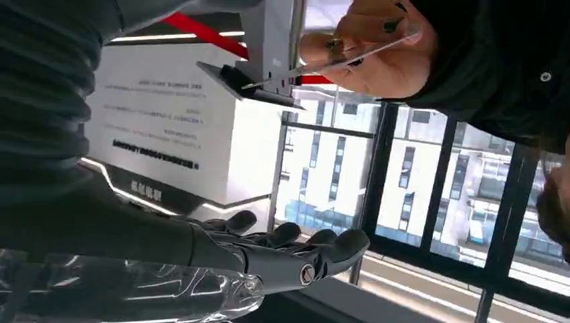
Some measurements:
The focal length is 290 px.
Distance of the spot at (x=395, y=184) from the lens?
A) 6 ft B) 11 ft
B
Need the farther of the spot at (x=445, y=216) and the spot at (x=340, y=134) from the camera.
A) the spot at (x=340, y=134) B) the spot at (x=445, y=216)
A
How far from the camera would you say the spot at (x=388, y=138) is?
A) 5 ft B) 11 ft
B
